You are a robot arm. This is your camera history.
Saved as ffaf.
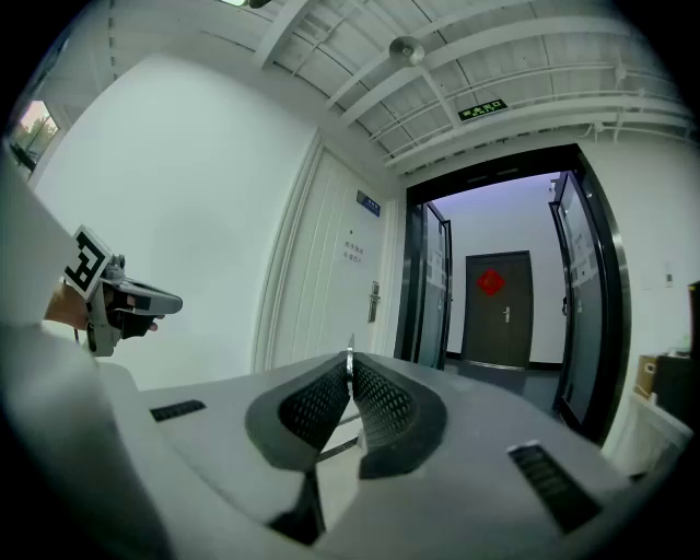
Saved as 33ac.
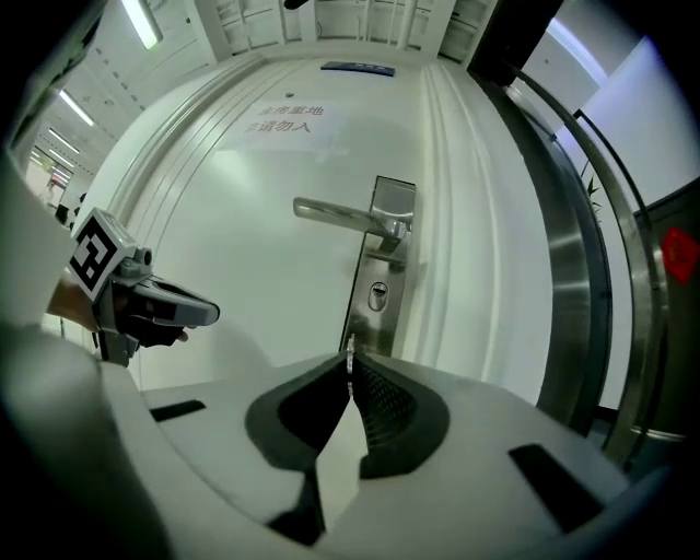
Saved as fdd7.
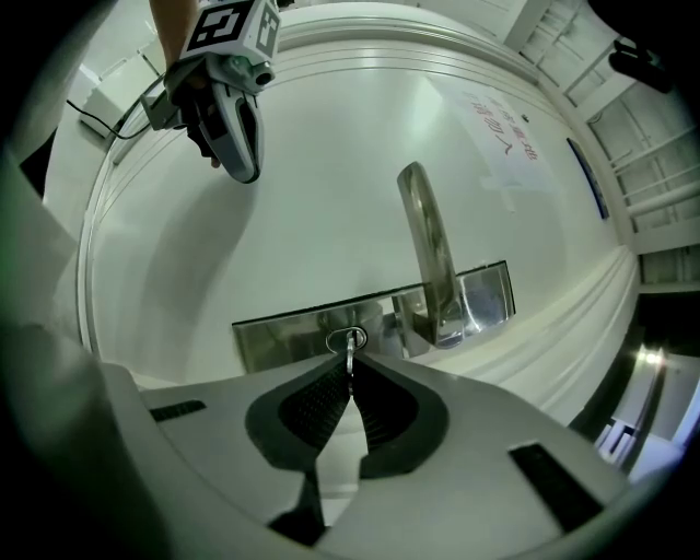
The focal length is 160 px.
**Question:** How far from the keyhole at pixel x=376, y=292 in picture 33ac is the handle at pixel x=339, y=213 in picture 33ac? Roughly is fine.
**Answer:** 0.1 m

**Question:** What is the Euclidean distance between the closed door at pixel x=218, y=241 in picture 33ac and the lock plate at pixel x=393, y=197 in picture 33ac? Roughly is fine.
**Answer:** 0.3 m

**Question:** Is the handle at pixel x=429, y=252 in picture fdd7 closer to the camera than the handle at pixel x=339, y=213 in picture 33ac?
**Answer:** Yes

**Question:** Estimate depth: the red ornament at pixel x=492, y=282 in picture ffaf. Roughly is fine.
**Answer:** 2.8 m

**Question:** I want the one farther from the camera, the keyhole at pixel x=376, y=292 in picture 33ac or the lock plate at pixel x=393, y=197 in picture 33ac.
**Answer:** The lock plate

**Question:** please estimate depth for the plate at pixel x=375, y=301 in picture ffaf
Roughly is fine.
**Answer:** 1.3 m

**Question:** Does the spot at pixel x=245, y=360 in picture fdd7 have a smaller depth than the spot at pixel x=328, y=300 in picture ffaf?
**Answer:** Yes

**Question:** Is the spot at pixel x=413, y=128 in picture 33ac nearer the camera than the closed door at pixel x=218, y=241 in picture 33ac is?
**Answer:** No

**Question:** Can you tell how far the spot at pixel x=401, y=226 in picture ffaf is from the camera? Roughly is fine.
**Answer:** 1.7 m

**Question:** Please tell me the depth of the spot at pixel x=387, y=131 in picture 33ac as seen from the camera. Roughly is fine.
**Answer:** 0.3 m

